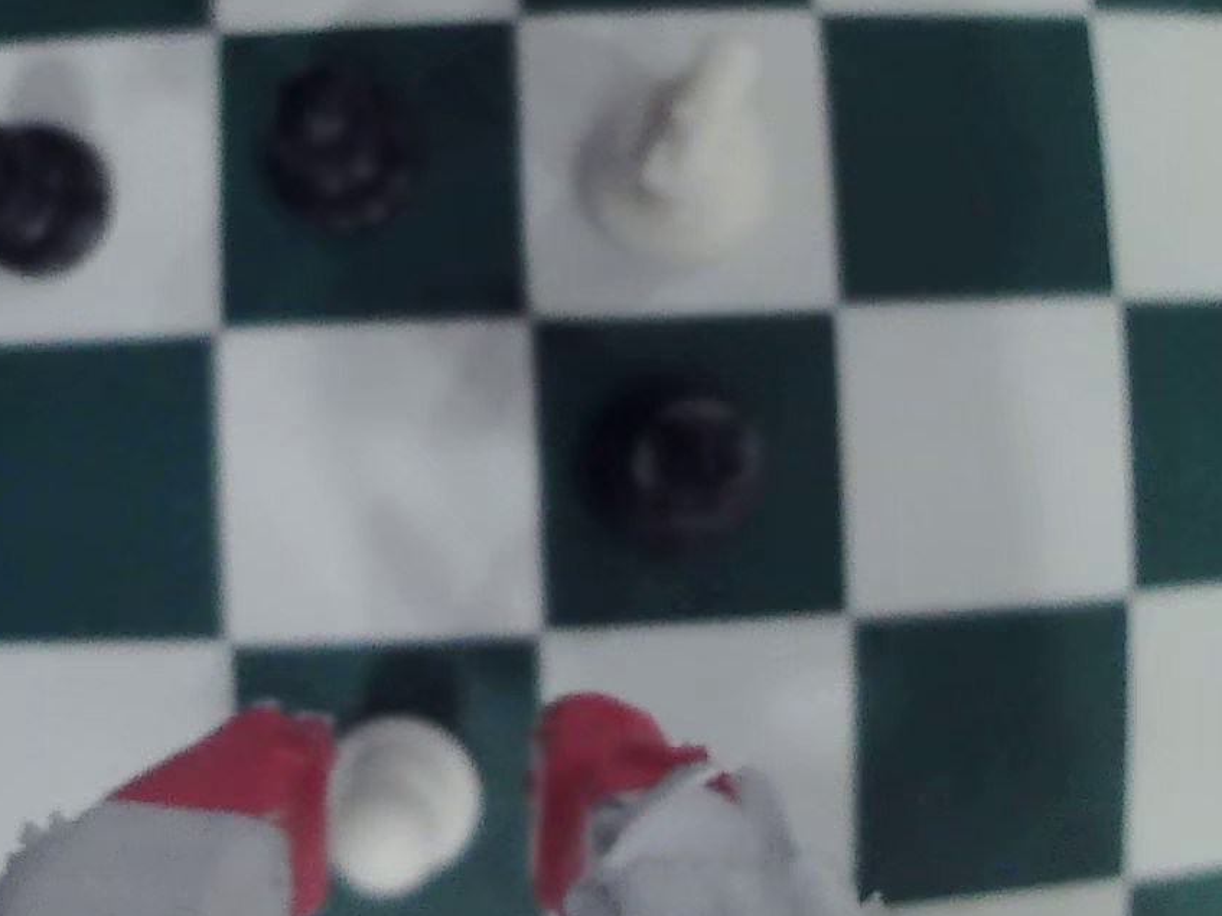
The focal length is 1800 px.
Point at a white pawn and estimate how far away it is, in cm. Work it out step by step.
Location: (404, 773)
Edge pixels: (405, 717), (405, 895)
Span in pixels = 895 − 717 = 178 px
Actual span ≈ 2.0 cm
Depth = focal length × actual span / span in pixels = 1800 × 2.0 / 178 = 20.2 cm
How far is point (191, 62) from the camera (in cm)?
21.0
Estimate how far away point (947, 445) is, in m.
0.199
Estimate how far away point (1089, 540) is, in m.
0.197
